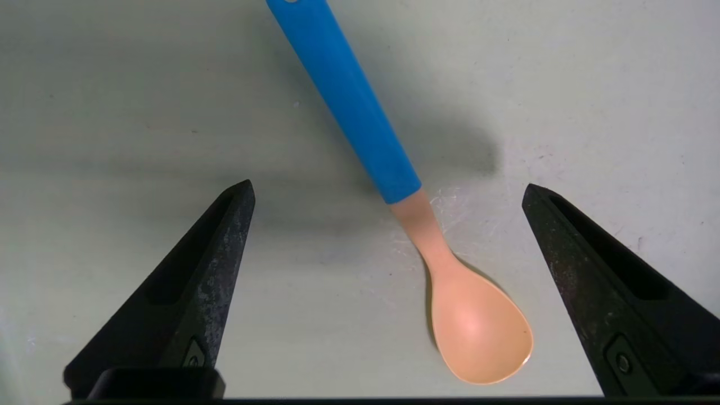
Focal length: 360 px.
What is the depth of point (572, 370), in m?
0.18
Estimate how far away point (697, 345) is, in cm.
6.5
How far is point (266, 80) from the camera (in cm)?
11.8
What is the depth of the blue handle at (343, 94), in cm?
10.4
